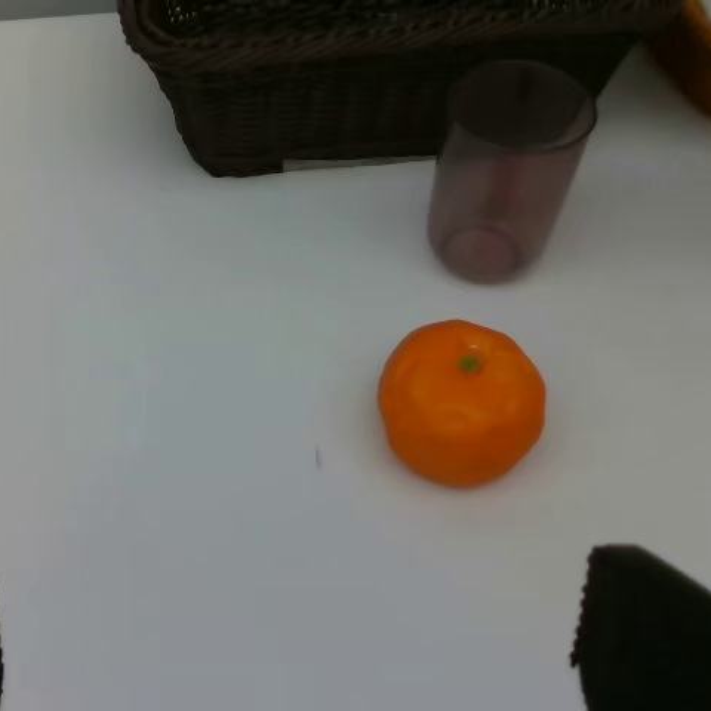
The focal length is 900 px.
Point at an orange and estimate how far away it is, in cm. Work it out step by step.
Position in the image: (462, 402)
Endpoints: (399, 343), (518, 462)
Size in pixels = √((518 − 399)² + (462 − 343)²) = 168 px
Physical size ≈ 7.5 cm
Distance = focal length × physical size / size in pixels = 900 × 7.5 / 168 = 40.2 cm
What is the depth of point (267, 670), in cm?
37.7
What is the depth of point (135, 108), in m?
0.588
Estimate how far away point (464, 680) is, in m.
0.373
